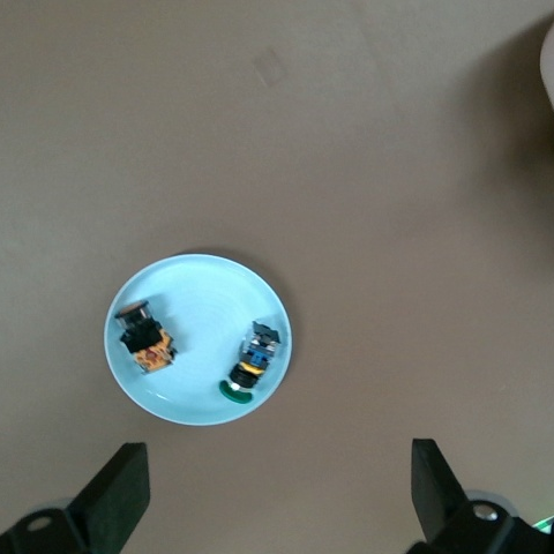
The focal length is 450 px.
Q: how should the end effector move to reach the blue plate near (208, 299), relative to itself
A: 9.5 cm left, 1.8 cm up, 29.8 cm forward
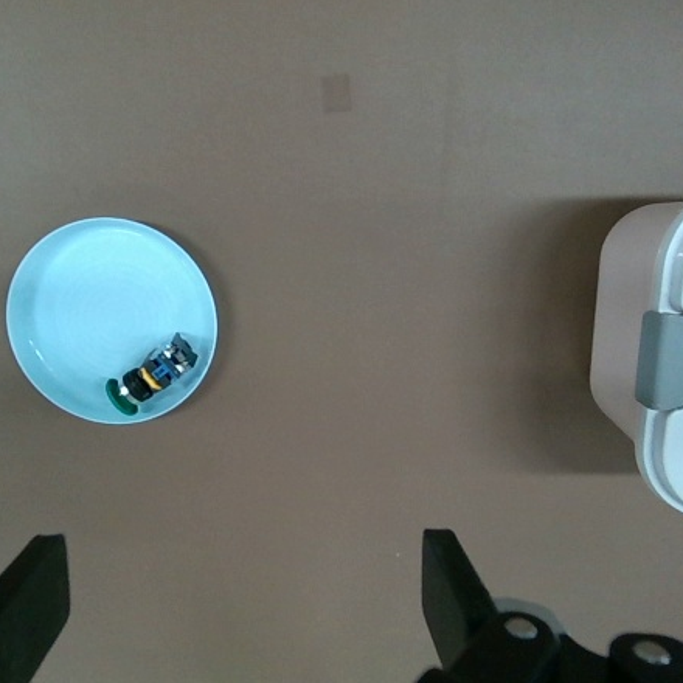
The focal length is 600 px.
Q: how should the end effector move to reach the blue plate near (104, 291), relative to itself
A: 15.3 cm left, 5.3 cm up, 37.9 cm forward
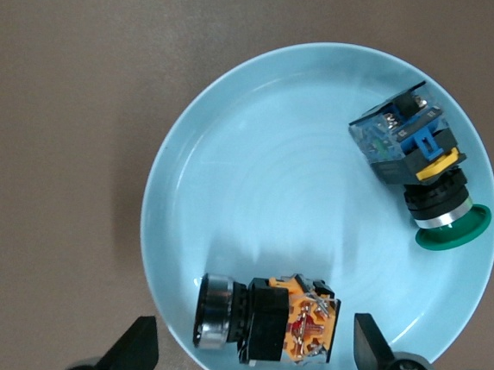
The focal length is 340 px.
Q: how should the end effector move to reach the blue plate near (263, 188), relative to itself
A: 0.2 cm right, 6.5 cm up, 2.0 cm forward
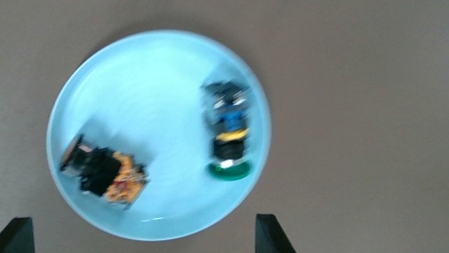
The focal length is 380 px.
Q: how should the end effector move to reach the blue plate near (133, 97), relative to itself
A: 2.1 cm left, 3.5 cm up, 16.0 cm forward
